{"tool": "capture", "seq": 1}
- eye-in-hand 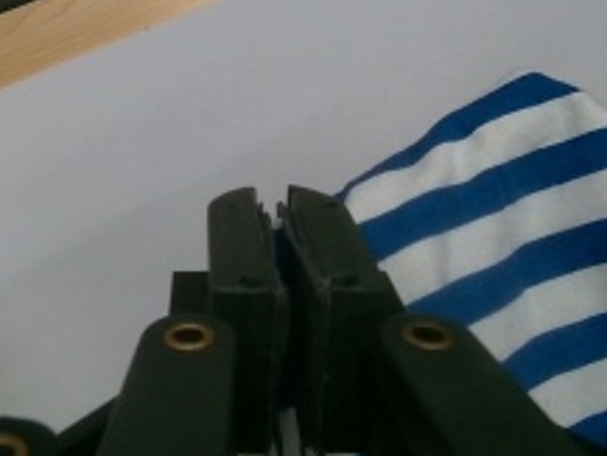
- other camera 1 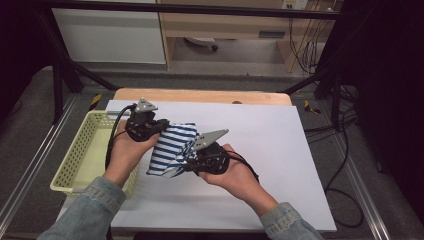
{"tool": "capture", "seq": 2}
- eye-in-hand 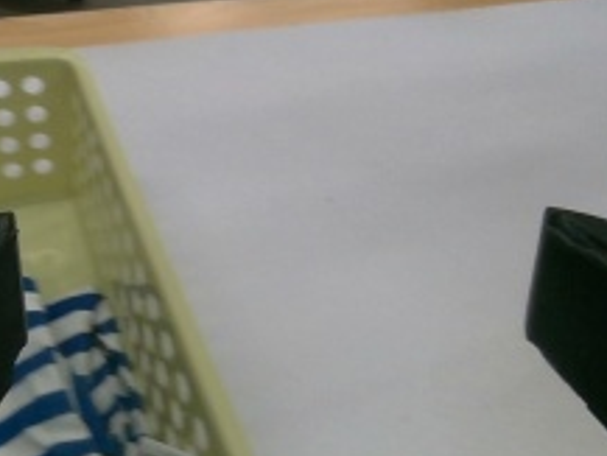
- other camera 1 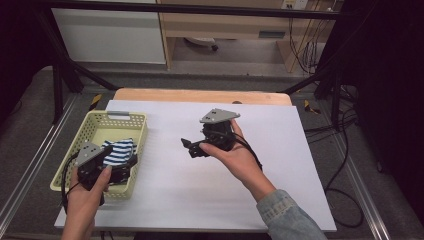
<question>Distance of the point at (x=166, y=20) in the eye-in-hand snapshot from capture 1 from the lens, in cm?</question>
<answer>39.3</answer>
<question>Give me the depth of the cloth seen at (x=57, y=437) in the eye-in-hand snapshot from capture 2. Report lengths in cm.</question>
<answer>18.5</answer>
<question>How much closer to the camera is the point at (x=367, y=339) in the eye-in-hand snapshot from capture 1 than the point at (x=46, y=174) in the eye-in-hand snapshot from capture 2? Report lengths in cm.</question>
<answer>21.3</answer>
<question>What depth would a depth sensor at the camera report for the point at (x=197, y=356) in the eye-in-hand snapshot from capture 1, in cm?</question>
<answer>6.9</answer>
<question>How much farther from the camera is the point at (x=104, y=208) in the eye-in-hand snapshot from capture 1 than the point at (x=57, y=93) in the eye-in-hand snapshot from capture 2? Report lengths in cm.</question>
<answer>4.3</answer>
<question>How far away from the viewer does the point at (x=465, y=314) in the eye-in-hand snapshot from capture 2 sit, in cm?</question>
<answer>31.1</answer>
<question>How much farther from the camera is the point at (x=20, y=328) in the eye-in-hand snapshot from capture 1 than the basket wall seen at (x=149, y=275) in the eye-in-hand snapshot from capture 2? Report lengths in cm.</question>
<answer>7.8</answer>
